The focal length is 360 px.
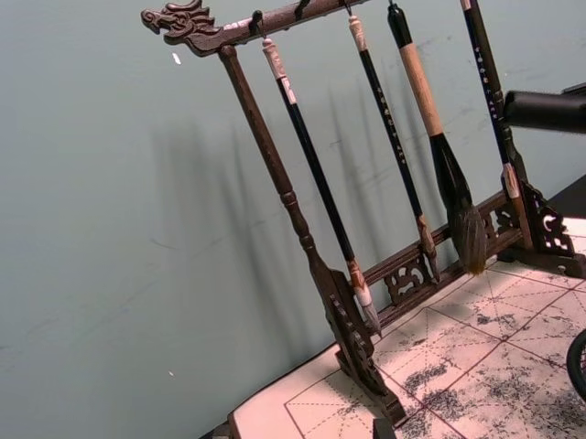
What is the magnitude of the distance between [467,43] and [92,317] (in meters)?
0.48

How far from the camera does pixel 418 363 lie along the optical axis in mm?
269

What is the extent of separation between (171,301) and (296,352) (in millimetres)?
136

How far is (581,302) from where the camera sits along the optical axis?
0.26m

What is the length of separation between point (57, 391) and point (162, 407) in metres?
0.09

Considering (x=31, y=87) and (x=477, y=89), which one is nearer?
(x=31, y=87)

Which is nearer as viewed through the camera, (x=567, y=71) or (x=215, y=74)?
(x=215, y=74)

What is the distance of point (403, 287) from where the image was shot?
291 millimetres

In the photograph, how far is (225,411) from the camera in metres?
0.35

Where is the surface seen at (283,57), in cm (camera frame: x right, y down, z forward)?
(-0.8, -15.2, 33.2)

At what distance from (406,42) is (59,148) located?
29.0cm

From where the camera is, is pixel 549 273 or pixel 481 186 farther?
pixel 481 186

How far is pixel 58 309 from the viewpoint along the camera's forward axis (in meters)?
0.31

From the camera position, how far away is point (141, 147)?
0.32 m

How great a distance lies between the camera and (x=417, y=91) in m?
0.27

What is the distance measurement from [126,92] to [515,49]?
1.368 feet

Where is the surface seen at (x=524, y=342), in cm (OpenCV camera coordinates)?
(16.4, 8.6, 25.2)

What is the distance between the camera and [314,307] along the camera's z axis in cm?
37.0

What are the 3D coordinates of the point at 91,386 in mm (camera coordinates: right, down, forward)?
(-181, 149, 321)

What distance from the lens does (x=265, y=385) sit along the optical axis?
36.3 cm

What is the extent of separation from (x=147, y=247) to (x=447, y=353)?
26.4 cm
